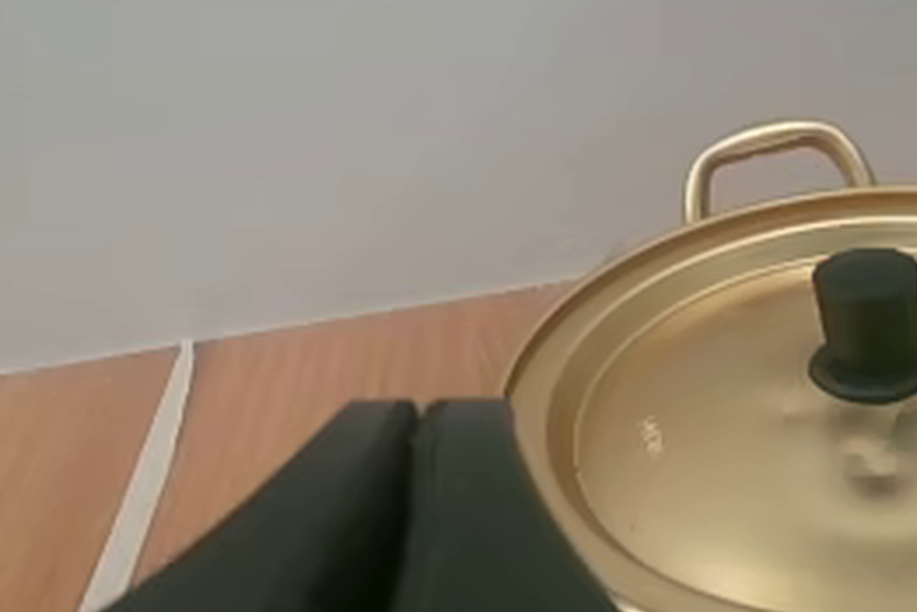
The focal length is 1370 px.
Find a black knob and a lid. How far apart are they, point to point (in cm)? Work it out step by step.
Black knob: pixel (876, 361), depth ≈ 28.5 cm
Lid: pixel (834, 431), depth ≈ 27.8 cm
Difference in the image plane ≈ 1.7 cm
Depth difference = 28.5 − 27.8 = 0.7 cm
Total distance = √(difference in the image plane² + depth difference²) = √(1.7² + 0.7²) = 1.8 cm
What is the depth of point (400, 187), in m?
0.50
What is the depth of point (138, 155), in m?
0.49
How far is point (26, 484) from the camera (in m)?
0.45
